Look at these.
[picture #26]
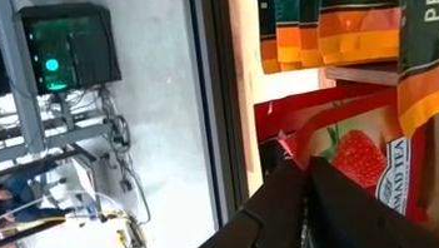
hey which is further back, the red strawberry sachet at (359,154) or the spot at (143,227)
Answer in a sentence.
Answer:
The spot at (143,227), it's more distant.
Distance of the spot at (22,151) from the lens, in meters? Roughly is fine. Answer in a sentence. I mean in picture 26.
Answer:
Its depth is about 2.6 m.
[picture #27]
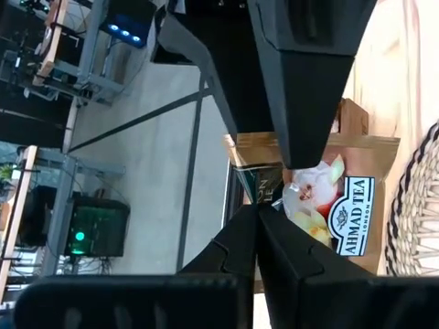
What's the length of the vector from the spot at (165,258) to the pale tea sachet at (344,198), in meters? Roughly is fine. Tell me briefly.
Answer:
2.2 m
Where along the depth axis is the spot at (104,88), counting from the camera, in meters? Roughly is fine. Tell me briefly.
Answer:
About 3.5 m.
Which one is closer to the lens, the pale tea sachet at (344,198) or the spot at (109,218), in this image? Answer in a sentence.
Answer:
That's the pale tea sachet at (344,198).
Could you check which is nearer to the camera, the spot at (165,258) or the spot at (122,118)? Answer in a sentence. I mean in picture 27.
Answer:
The closer one is the spot at (165,258).
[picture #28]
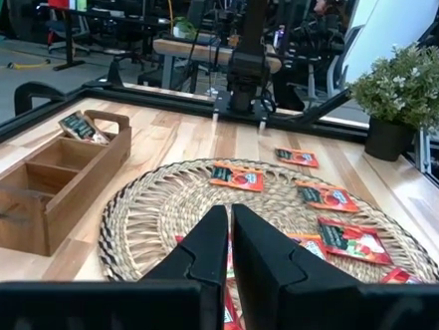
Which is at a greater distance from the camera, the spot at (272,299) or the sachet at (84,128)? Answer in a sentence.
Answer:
It's the sachet at (84,128).
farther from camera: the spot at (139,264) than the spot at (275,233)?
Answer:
Yep
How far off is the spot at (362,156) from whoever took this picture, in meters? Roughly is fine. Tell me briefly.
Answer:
Somewhere near 0.7 m.
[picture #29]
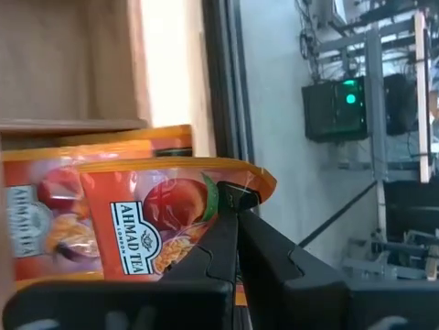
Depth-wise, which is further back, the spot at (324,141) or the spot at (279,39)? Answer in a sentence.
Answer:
It would be the spot at (324,141).
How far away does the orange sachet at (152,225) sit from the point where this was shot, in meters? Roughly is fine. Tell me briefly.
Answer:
Somewhere near 0.1 m.
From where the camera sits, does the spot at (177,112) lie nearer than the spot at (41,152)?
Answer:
Nope
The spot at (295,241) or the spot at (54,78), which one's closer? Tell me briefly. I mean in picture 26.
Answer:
The spot at (295,241), I think.
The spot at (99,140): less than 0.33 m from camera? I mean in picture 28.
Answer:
Nope
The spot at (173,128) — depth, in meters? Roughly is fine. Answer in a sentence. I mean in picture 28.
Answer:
It's roughly 0.7 m from the lens.
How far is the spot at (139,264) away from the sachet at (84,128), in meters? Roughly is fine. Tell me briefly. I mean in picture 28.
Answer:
Straight line: 0.3 m.
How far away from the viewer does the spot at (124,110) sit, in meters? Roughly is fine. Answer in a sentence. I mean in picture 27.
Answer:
That's 3.4 m.
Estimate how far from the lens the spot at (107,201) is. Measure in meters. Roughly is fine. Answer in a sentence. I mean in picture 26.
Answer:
I'd say 3.0 m.
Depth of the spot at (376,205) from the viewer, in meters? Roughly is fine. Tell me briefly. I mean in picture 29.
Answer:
Roughly 4.4 m from the viewpoint.
